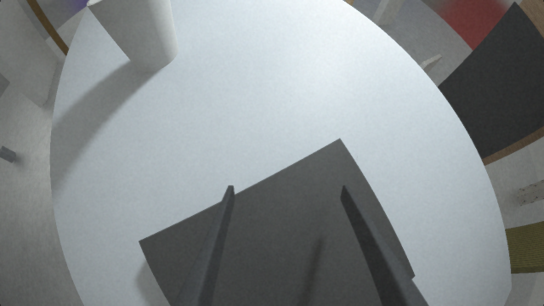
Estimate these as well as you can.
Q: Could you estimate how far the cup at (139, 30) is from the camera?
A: About 12.3 cm.
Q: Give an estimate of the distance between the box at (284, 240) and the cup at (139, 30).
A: About 21.1 cm.
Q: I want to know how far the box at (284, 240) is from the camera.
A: About 11.0 cm.
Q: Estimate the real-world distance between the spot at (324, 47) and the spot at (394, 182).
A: About 17.6 cm.
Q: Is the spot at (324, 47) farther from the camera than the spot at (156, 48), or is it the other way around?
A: The spot at (324, 47).
